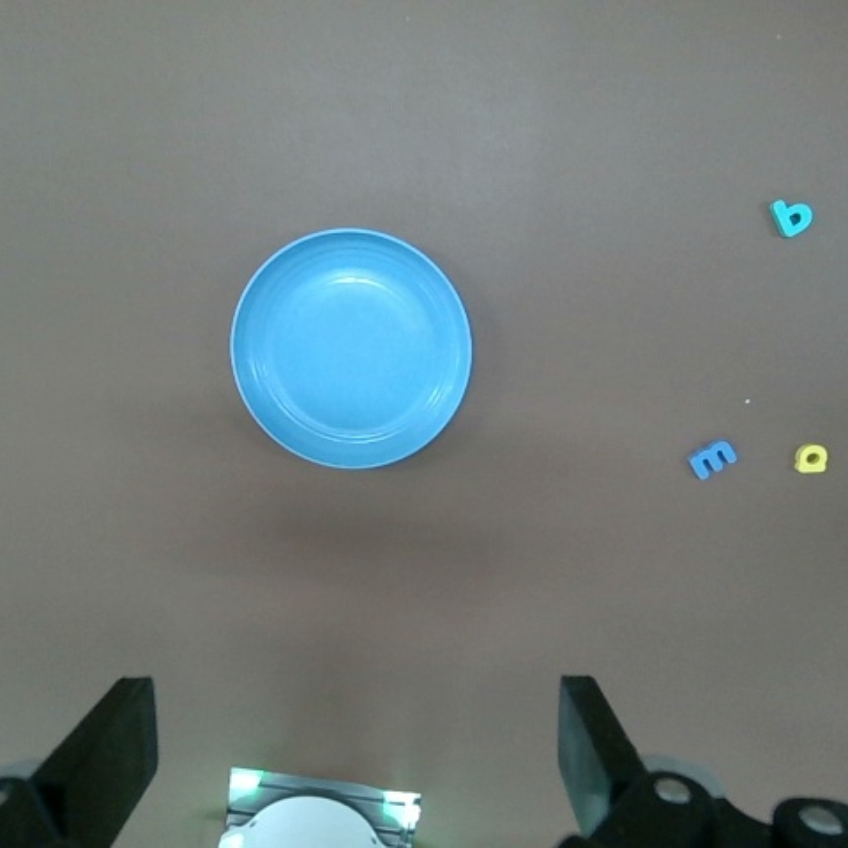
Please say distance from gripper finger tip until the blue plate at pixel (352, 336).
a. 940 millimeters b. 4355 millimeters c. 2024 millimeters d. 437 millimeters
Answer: d
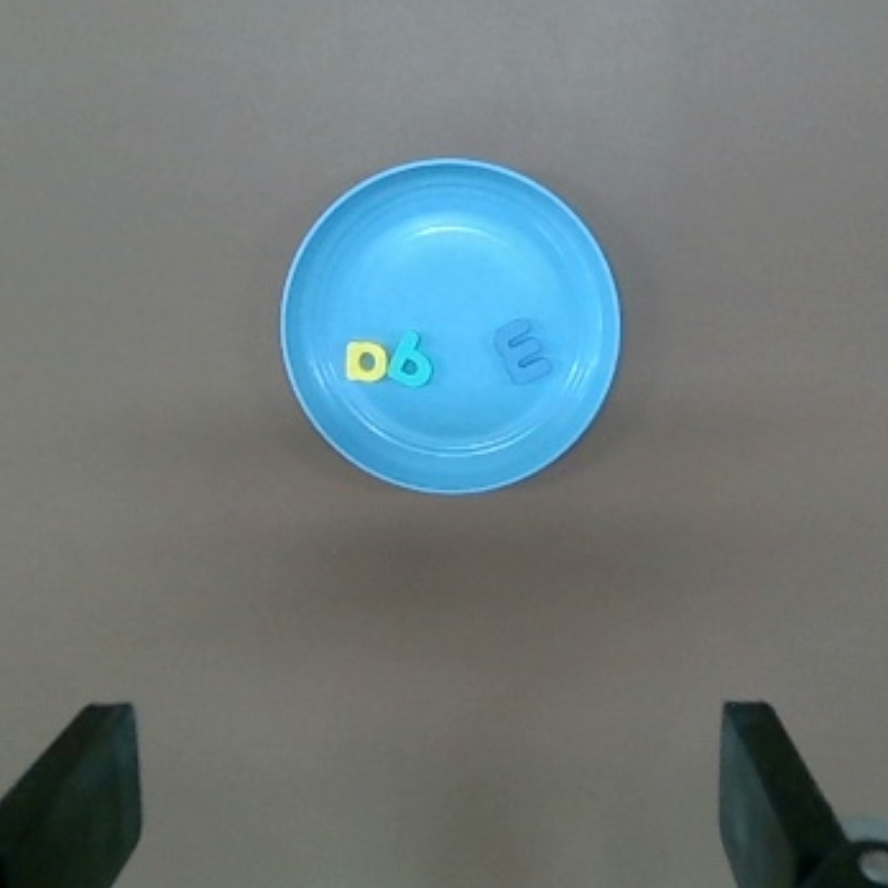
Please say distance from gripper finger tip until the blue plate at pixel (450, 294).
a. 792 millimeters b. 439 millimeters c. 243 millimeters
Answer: b
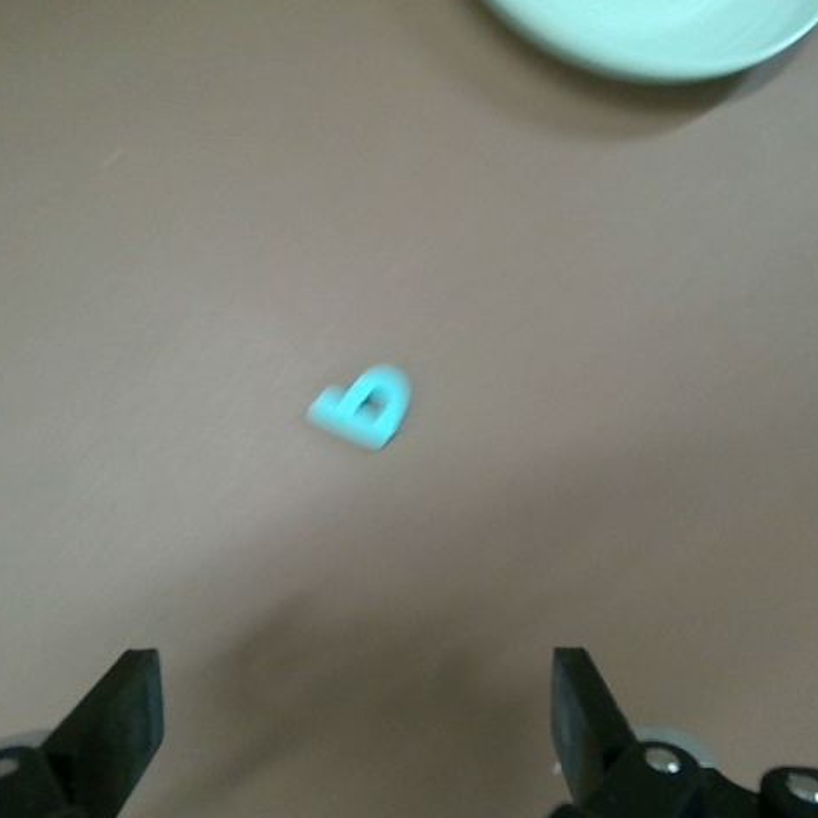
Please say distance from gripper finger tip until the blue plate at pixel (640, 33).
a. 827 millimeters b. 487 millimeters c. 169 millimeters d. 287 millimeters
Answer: d
